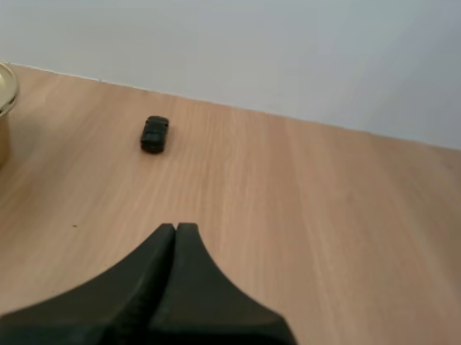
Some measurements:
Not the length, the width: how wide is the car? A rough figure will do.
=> 3cm
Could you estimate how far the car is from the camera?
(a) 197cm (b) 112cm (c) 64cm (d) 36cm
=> d
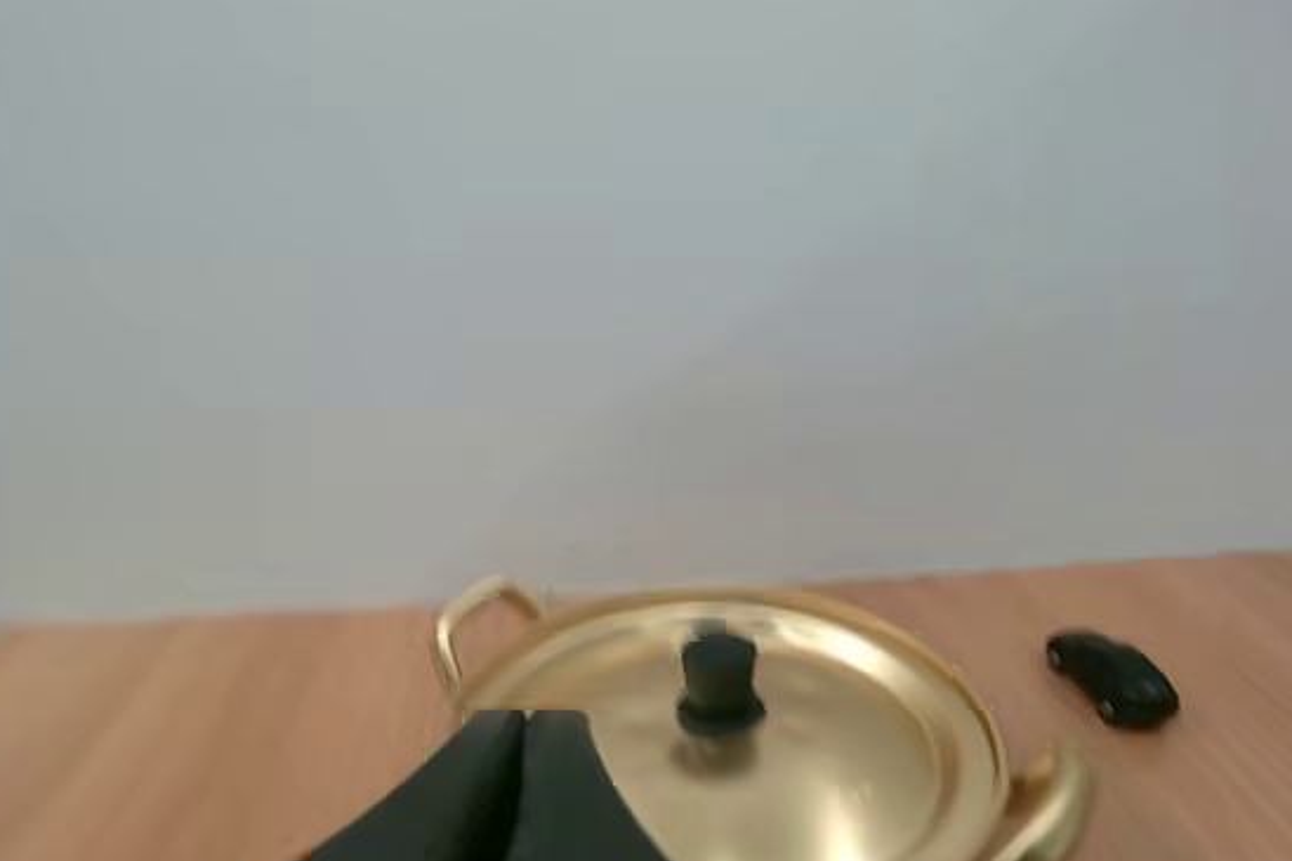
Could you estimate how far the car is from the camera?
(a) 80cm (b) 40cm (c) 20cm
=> b
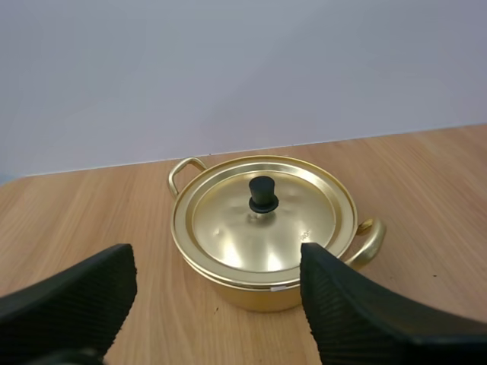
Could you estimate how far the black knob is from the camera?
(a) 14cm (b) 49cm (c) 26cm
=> c
